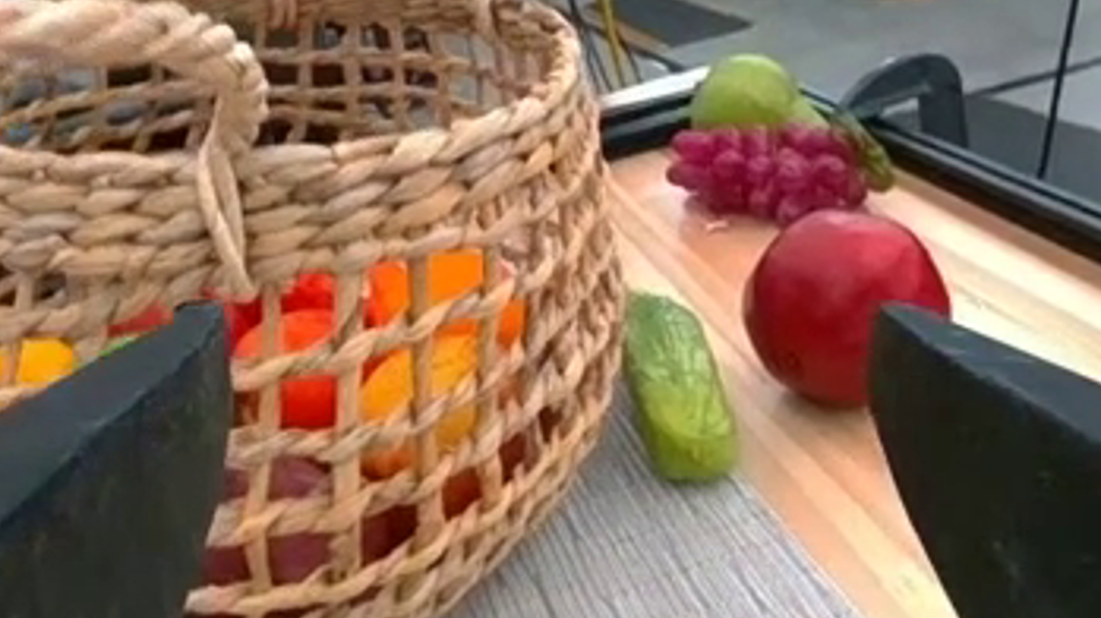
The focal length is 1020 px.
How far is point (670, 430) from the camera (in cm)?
39.4
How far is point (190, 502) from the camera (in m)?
0.09
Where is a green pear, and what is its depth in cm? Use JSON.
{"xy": [749, 93], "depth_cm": 66.4}
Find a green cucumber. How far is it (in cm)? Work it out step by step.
Position in the image: (676, 379)
Endpoints: (632, 401), (719, 372)
Size in pixels = sqrt((719 - 632)^2 + (401 - 372)^2) = 92 px
Actual size: about 3.7 cm
Distance from the camera = focal length * actual size / size in pixels = 1020 * 3.7 / 92 = 41.0 cm
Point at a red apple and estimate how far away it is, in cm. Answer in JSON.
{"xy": [843, 304], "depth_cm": 40.5}
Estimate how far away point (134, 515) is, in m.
0.08
